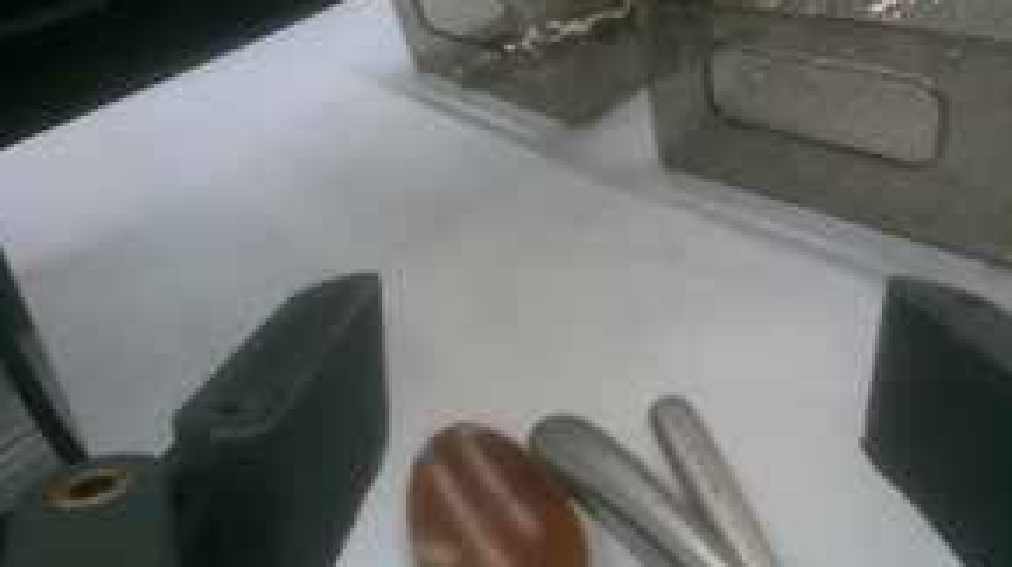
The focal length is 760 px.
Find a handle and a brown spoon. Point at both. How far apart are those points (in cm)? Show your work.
Handle: pixel (604, 477), depth ≈ 20.6 cm
Brown spoon: pixel (491, 516), depth ≈ 18.8 cm
Difference in the image plane ≈ 2.9 cm
Depth difference = 20.6 − 18.8 = 1.8 cm
Total distance = √(difference in the image plane² + depth difference²) = √(2.9² + 1.8²) = 3.4 cm
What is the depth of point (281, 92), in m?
0.46
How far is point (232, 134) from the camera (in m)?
0.43
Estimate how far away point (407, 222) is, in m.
0.33
